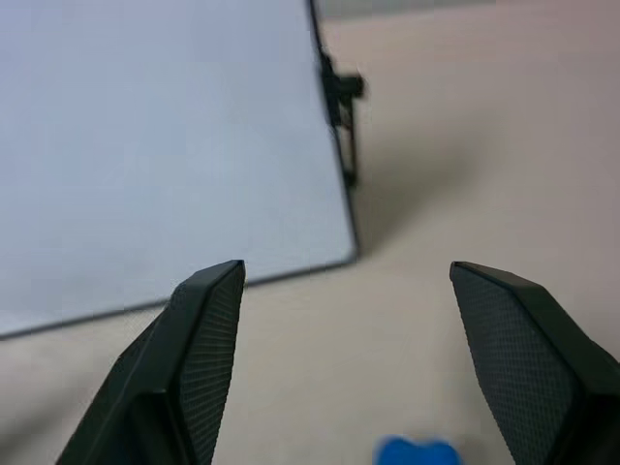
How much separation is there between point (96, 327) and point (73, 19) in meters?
0.19

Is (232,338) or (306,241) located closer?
(232,338)

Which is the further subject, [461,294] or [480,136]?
[480,136]

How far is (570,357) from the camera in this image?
0.06 meters

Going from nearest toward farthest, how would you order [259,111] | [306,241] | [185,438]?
[185,438] < [259,111] < [306,241]

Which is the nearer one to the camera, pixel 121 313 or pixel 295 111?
pixel 295 111

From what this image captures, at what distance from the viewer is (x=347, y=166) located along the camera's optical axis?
22.7 centimetres

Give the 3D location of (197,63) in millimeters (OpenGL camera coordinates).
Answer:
(-51, 81, -181)

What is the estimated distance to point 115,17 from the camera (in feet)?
0.55

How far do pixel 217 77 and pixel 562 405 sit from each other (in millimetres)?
183

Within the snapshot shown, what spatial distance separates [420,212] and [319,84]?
0.12 m

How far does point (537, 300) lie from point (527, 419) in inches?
0.85

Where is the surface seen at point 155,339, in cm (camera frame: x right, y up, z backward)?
(-2.5, -1.8, -6.4)

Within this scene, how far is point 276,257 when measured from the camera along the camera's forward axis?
0.25 meters

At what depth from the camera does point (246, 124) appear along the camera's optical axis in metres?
0.20

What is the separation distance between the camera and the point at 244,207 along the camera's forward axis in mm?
229

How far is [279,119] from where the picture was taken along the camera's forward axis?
0.20 metres

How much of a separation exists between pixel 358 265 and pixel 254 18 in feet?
0.51

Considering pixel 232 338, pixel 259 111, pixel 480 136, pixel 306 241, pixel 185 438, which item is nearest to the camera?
pixel 185 438

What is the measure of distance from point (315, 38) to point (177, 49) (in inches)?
2.56

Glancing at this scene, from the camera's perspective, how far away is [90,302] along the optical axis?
0.26 m

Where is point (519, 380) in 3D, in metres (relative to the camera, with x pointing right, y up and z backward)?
(0.040, -0.028, -0.071)

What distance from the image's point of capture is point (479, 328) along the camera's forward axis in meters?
0.09
